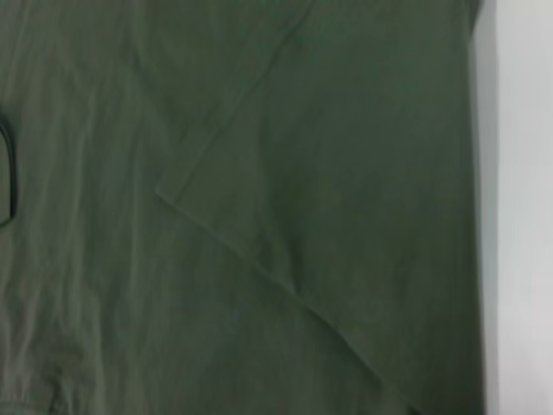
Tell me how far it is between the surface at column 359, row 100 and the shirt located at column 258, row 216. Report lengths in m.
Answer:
Approximately 0.076 m.
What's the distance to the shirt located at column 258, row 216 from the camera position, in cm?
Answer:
Approximately 26.7 cm.
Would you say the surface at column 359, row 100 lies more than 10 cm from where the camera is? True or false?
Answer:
True.
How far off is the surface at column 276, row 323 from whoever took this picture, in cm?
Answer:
Approximately 24.8 cm.
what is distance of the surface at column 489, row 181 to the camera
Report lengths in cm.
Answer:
Approximately 21.5 cm.
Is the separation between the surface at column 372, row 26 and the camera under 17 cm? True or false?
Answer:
False.
